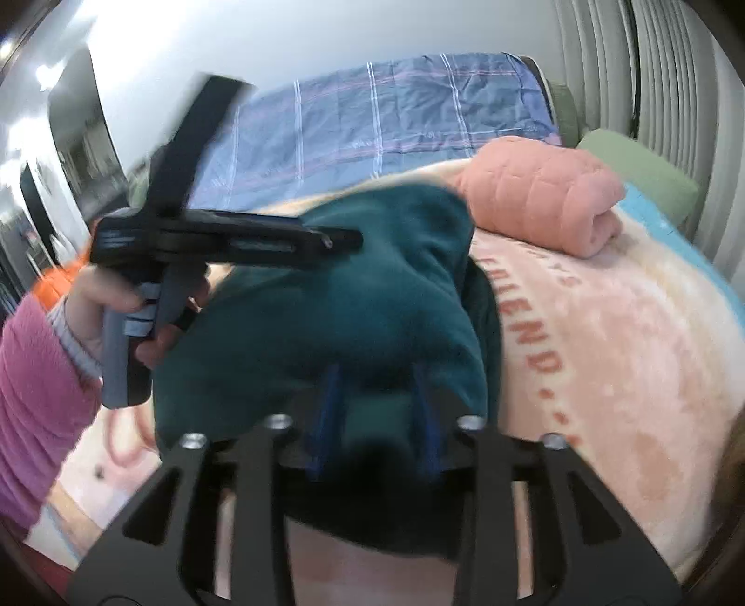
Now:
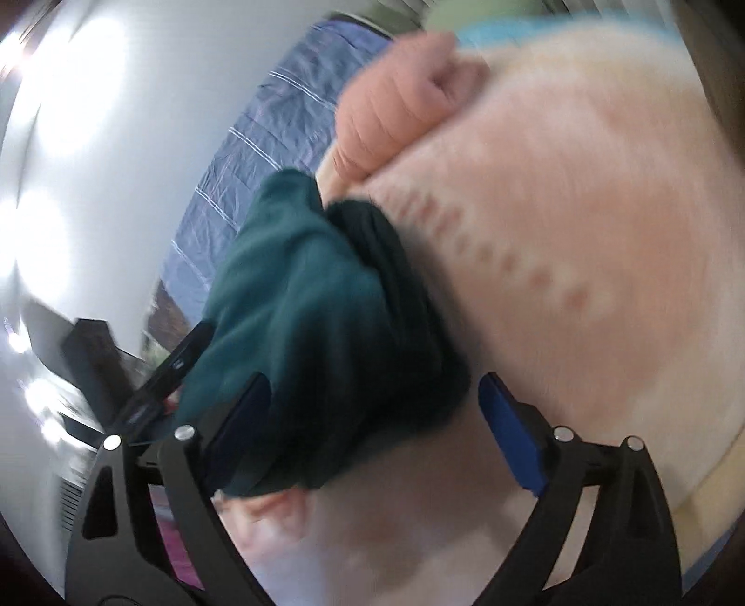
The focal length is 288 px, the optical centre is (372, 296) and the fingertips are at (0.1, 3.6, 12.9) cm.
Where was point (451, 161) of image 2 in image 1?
[571, 307]
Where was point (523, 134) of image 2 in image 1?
[631, 340]
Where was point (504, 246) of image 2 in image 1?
[577, 425]
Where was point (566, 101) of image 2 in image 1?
[670, 340]
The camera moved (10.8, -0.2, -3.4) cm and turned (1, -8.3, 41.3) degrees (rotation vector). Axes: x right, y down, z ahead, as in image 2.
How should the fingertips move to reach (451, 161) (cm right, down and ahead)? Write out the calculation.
In image 1: (571, 307)
Lens distortion: too large to triangulate
Depth ≈ 23.7 cm
Right of the camera ≈ 7.2 cm
Down from the camera ≈ -12.4 cm
Offset = (right, down, depth) − fingertips = (7.2, -12.4, 23.7) − (0.1, 3.6, 12.9) = (7.1, -16.0, 10.8) cm
Between the fingers? no
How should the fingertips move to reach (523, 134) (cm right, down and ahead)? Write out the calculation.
In image 1: (631, 340)
Lens distortion: too large to triangulate
Depth ≈ 17.3 cm
Right of the camera ≈ 11.6 cm
Down from the camera ≈ -12.4 cm
Offset = (right, down, depth) − fingertips = (11.6, -12.4, 17.3) − (0.1, 3.6, 12.9) = (11.5, -16.0, 4.4) cm
Between the fingers? no
